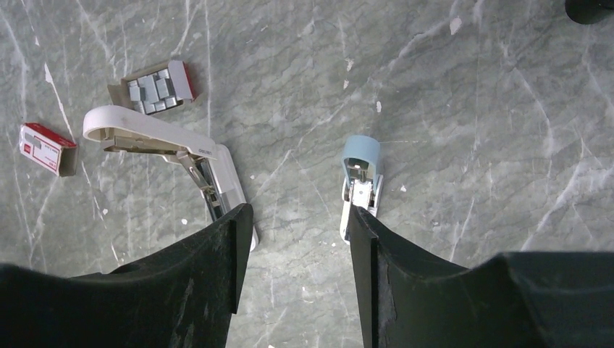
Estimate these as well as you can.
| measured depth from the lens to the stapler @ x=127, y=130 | 0.198 metres. |
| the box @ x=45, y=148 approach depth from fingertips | 0.163 metres. |
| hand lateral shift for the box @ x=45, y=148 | Left by 0.295 metres. |
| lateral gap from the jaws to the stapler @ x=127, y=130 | Left by 0.112 metres. |
